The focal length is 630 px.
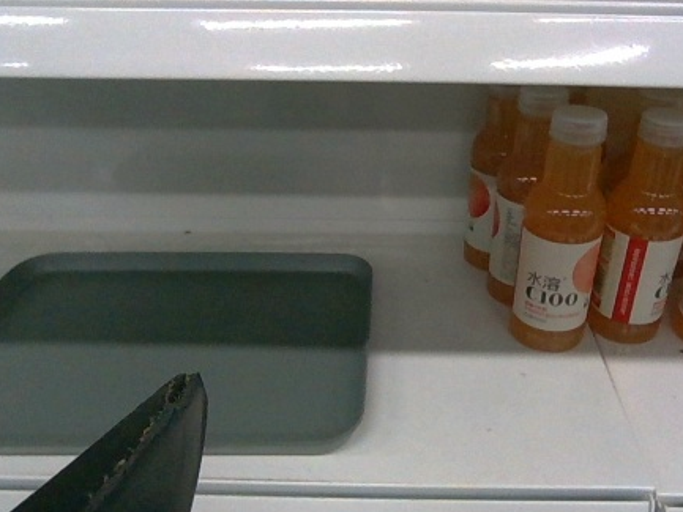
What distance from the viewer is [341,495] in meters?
0.40

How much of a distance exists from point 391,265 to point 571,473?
28.1 centimetres

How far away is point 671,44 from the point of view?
0.24 metres

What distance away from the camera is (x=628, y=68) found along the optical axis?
24.5 centimetres

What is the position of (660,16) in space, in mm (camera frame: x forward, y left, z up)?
(238, -126, 95)

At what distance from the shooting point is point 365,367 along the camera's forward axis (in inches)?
19.12

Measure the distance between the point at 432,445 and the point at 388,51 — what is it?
10.93 inches

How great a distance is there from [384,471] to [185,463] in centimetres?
33.7

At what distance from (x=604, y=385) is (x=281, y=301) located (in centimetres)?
28.4

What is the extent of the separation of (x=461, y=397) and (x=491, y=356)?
0.185 ft

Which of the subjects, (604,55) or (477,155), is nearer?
(604,55)

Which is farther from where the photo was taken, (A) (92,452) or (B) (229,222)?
(B) (229,222)

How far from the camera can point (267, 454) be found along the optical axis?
42.7 centimetres

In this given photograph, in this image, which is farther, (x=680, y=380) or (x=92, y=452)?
(x=680, y=380)

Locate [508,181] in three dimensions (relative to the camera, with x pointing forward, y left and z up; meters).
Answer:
(0.522, -0.141, 0.063)

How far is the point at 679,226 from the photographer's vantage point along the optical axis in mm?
463

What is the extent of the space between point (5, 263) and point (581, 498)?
1.906 ft

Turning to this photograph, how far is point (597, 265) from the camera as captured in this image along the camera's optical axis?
49.8 centimetres

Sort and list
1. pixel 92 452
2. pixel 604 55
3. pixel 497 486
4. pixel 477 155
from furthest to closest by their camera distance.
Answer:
pixel 477 155 > pixel 497 486 > pixel 604 55 > pixel 92 452

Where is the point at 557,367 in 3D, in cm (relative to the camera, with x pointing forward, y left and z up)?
(49.2, -17.2, -8.9)

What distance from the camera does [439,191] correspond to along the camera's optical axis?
0.65 metres

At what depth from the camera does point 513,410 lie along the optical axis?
1.488 feet

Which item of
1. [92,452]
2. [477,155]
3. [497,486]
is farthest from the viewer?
[477,155]
